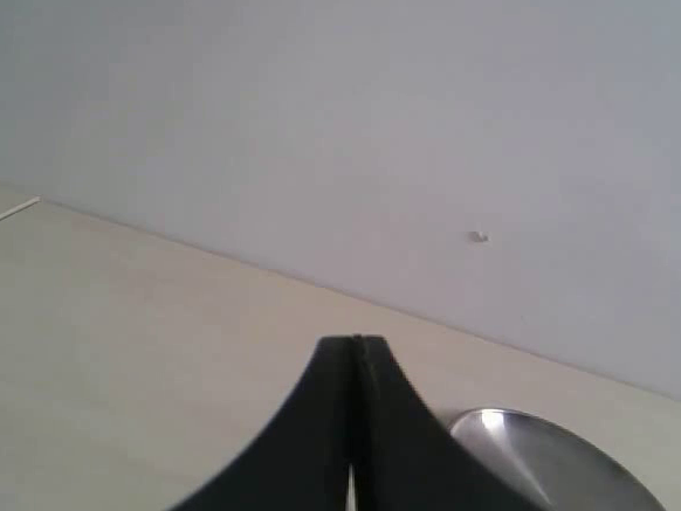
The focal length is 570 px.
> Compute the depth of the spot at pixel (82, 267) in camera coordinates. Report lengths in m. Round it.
0.61 metres
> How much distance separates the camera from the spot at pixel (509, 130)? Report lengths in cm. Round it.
63 centimetres
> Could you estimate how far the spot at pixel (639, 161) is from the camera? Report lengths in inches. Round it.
25 inches
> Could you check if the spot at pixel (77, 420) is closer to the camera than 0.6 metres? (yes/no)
yes
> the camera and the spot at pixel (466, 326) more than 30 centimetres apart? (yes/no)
yes
